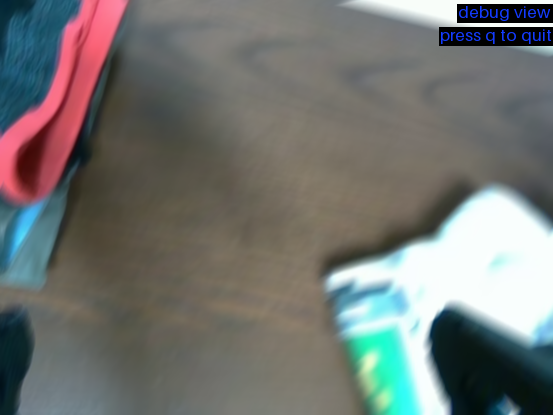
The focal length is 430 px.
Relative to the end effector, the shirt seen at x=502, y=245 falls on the right.
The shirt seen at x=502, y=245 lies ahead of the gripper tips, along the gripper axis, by 23.4cm.
